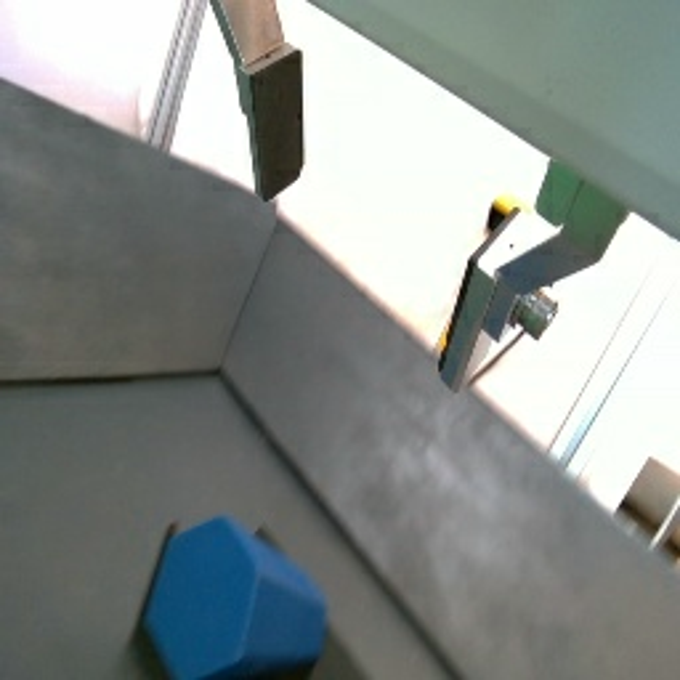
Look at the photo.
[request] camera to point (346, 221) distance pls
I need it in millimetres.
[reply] Around 685 mm
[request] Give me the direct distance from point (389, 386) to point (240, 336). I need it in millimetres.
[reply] Around 205 mm
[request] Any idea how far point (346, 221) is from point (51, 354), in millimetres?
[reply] Around 446 mm
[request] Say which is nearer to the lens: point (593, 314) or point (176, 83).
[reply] Point (593, 314)
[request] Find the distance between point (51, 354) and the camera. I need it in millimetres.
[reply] Around 376 mm
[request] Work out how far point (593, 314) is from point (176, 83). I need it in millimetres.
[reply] Around 893 mm
